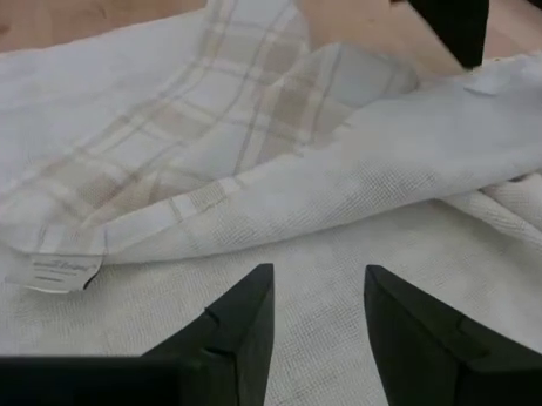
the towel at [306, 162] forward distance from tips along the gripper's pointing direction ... 4.5 inches
